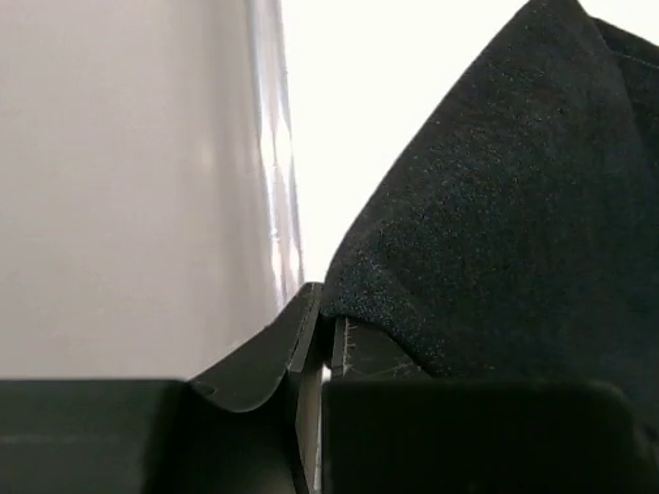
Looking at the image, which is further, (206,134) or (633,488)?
(206,134)

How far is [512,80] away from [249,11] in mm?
374

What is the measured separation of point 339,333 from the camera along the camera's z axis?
0.103 metres

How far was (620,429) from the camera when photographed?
33 mm

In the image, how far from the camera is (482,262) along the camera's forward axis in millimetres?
148

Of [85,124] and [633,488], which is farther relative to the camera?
[85,124]

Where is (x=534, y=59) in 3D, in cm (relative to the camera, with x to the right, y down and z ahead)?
(8.0, -7.3, 19.4)

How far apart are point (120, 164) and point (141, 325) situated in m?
0.118

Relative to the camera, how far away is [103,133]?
366mm

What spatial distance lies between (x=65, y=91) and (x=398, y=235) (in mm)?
302

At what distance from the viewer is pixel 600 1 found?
13.29 inches

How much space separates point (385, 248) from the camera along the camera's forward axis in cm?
13.0

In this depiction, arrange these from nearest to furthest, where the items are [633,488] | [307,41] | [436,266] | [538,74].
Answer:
[633,488] < [436,266] < [538,74] < [307,41]

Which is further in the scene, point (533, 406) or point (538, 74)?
point (538, 74)

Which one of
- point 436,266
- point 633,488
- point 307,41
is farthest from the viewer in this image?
point 307,41

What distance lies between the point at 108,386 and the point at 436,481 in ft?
0.074

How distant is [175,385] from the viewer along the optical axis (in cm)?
3.7

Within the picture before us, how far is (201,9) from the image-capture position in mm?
464

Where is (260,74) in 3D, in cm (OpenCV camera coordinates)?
(-6.5, -16.2, 48.2)

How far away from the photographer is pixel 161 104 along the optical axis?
41.4 cm

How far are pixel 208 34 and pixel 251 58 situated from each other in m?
0.044

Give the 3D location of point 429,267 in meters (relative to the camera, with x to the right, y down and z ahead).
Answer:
(0.027, 0.005, 0.135)

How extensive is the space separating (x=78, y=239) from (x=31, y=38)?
0.129 metres
